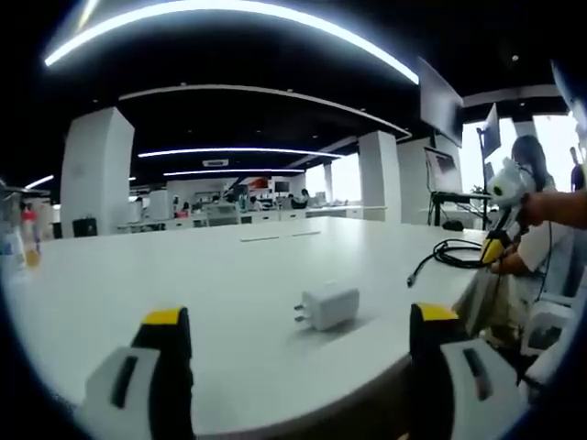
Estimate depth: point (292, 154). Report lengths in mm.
The depth is 5870 mm.
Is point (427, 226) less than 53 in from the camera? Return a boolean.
true
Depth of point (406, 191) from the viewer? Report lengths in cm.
Estimated at 470.0 cm.
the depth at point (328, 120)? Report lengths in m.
That's 3.873 m.
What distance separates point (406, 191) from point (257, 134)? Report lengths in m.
4.230 m or so.
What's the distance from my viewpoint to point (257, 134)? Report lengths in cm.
About 432.3 cm from the camera.
